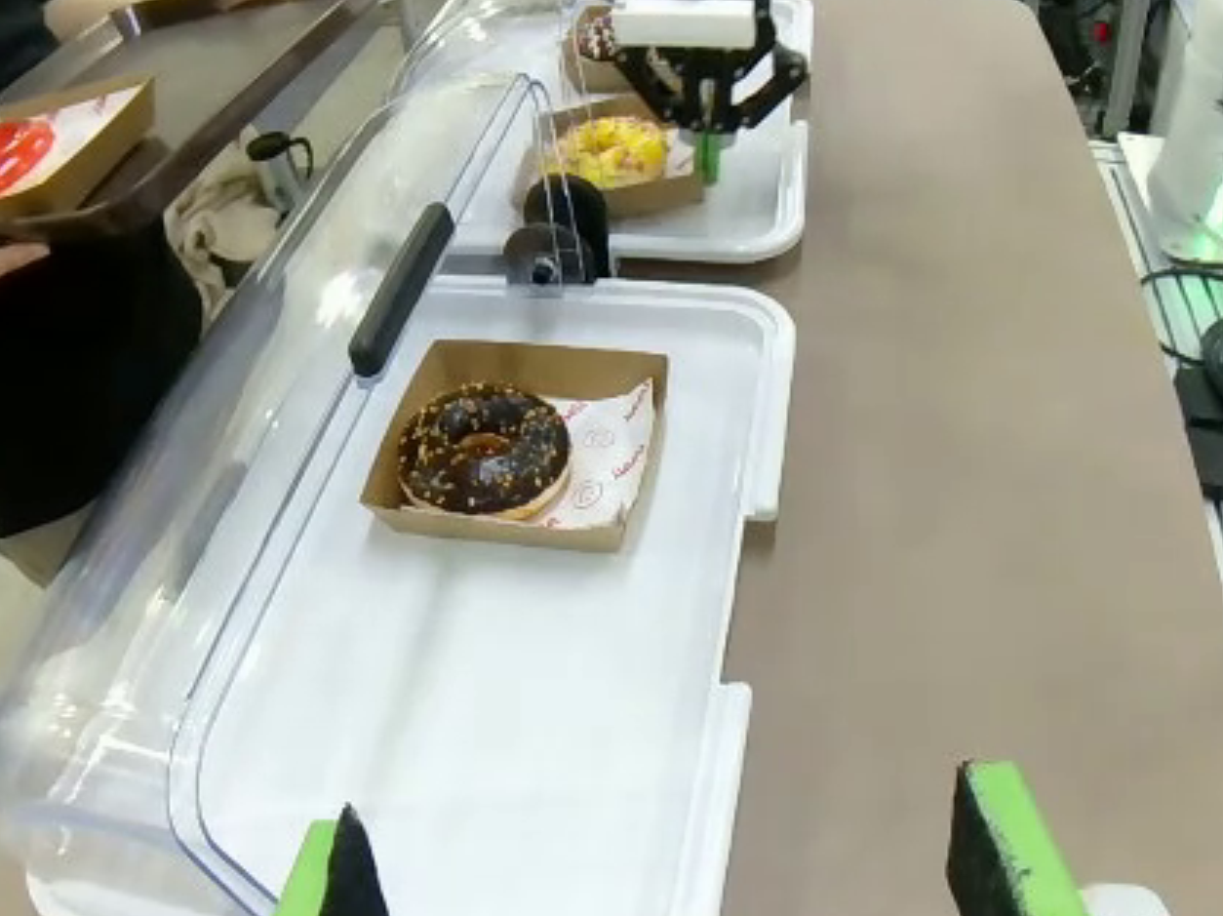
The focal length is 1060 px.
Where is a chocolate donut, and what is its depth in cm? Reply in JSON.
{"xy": [487, 449], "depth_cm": 56.0}
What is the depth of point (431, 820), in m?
0.449
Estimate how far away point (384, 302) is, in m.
0.372
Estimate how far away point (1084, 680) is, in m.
0.464
